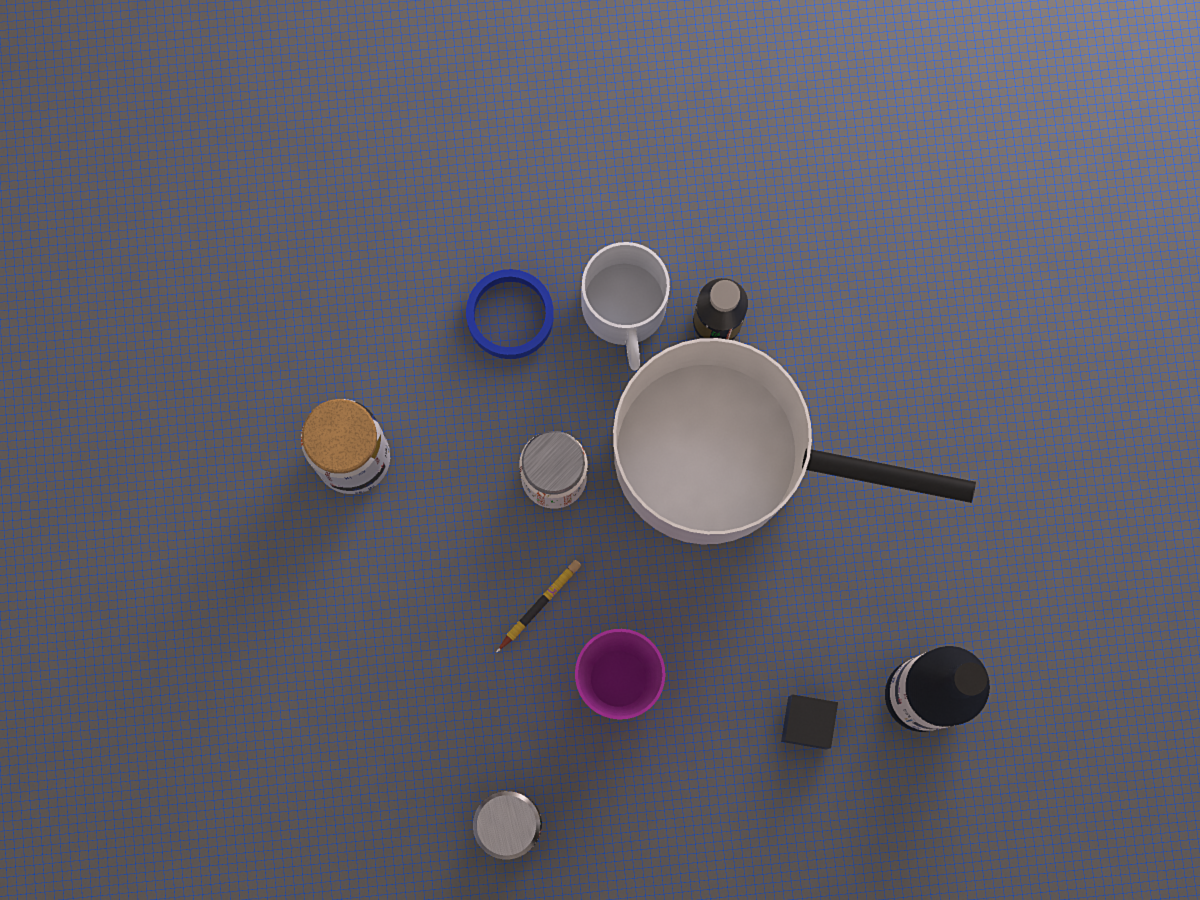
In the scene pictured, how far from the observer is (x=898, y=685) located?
2.285 metres

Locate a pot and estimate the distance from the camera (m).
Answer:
[729, 444], 2.419 m

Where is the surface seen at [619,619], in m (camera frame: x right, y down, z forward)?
(0.020, 0.177, 2.393)

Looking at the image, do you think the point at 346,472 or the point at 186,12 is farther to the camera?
the point at 186,12

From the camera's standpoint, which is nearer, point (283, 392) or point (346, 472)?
point (346, 472)

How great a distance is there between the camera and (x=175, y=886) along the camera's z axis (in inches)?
92.35

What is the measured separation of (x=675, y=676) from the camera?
238.5 cm

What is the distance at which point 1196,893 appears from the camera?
7.731ft

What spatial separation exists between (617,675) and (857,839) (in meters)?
0.298

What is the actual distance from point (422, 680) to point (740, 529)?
37.2 centimetres

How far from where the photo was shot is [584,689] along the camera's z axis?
231.3 centimetres

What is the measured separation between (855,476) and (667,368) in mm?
241

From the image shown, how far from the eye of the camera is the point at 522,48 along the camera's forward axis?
2.487 m

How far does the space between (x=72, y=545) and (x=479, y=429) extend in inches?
17.38

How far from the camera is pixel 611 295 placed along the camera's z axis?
244.2 cm

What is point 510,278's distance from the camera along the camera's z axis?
7.978 ft

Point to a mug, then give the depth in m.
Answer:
(625,295), 2.442 m

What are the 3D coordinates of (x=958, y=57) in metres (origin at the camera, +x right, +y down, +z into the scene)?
(0.389, -0.426, 2.491)
